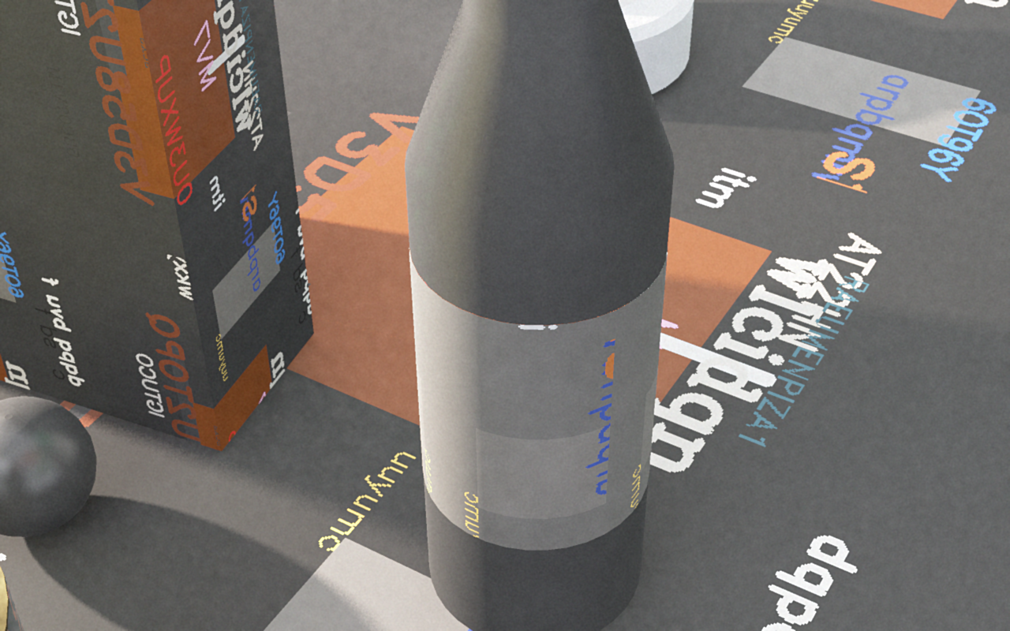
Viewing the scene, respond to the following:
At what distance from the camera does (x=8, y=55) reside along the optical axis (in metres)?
0.382

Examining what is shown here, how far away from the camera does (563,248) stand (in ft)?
1.017

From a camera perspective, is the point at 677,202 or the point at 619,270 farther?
the point at 677,202

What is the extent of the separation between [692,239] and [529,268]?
0.229m

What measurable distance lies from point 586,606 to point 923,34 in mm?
355

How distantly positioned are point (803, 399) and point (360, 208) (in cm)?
18.0

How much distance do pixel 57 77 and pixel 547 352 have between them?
0.151 m

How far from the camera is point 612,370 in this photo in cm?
33.9

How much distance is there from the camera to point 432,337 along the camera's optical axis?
34.3 cm

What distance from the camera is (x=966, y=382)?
0.475 m

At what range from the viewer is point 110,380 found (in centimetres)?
45.4

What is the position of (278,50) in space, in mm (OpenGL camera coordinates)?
(-65, 75, -423)

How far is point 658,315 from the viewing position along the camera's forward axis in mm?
347

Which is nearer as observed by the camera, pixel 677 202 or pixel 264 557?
pixel 264 557

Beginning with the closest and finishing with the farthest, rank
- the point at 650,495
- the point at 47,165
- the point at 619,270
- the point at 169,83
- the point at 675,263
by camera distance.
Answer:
the point at 619,270 → the point at 169,83 → the point at 47,165 → the point at 650,495 → the point at 675,263

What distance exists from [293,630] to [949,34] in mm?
401

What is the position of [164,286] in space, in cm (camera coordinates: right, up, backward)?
(-9.5, 0.8, -41.5)

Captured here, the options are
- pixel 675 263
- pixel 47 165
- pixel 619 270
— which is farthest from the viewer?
pixel 675 263

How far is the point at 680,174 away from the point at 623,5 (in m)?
0.077

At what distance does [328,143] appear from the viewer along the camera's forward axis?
58.0 centimetres

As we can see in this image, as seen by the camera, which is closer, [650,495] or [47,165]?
[47,165]

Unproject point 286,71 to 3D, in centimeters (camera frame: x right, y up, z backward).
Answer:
(-9.2, 10.2, -62.1)

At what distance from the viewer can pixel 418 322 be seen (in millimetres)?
349
